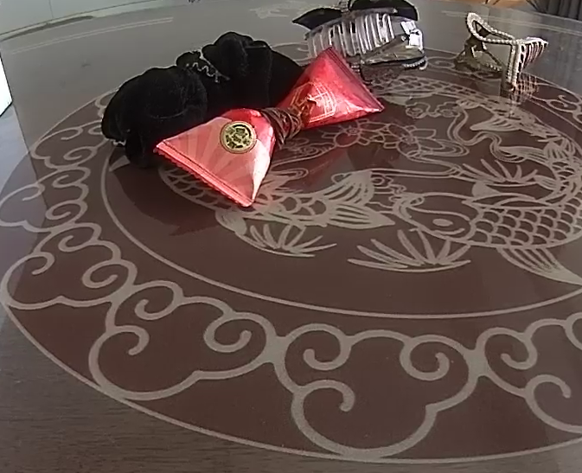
Q1. How much farther than the surface at (377, 310) is the surface at (246, 61) from the camera?
A1. about 8.2 cm

Q2. How much farther than the surface at (303, 299) is the surface at (292, 124) from the camera?
A2. about 6.5 cm

Q3. How much farther than the surface at (280, 438) is the surface at (289, 20) from the camera?
A3. about 31.4 cm

Q4. Tell me the distance from the viewpoint to the surface at (442, 79).
A4. about 32.4 cm

